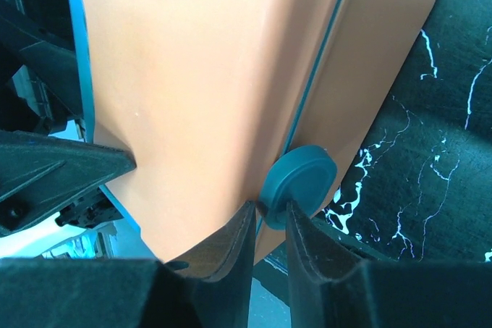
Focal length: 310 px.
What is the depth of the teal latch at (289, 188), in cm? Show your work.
True size: about 4.0 cm
Endpoints: (262, 203), (335, 164)
Size in the image = sqrt((335 - 262)^2 + (203 - 164)^2) = 83 px
Distance from the camera = focal length * true size / size in the image = 310 * 4.0 / 83 = 14.9 cm
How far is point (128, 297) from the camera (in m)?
0.036
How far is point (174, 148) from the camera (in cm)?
15.2
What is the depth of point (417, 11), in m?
0.175
